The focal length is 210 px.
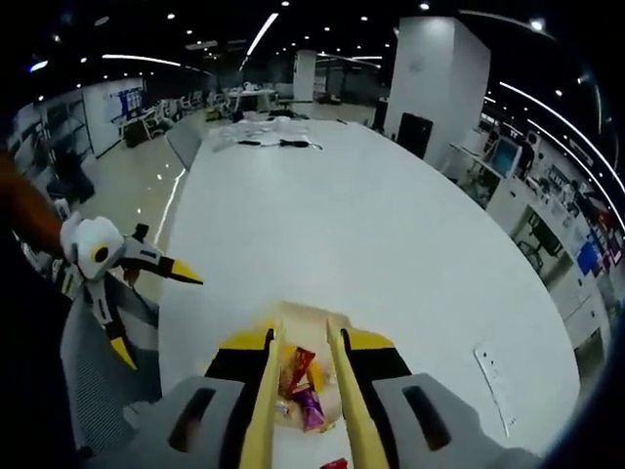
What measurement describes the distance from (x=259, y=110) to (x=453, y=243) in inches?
208.78

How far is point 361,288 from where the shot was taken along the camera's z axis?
39.2 centimetres

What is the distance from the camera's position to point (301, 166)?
75.6 centimetres

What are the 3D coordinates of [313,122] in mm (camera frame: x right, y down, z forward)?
(39, -861, 1350)

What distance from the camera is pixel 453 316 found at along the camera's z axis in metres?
0.344

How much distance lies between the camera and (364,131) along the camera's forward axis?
1.310 meters

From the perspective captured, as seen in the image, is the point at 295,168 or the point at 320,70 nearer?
the point at 295,168

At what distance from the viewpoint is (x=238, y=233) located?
18.77 inches

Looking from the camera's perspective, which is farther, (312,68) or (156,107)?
(312,68)

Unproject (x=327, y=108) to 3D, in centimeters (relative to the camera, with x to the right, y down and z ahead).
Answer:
(51.5, -355.6, 480.9)

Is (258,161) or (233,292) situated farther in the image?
(258,161)

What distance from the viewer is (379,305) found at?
1.199 feet

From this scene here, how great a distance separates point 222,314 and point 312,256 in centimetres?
22.1

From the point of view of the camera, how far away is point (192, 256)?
41.4cm

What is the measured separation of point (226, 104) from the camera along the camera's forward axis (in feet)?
13.849

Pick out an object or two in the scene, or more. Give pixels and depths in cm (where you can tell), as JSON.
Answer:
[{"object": "mesh chair", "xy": [93, 386]}, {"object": "tray", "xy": [303, 315], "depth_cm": 32.7}]

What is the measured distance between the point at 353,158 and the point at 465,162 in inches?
98.77

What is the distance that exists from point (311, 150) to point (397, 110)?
2.390 m
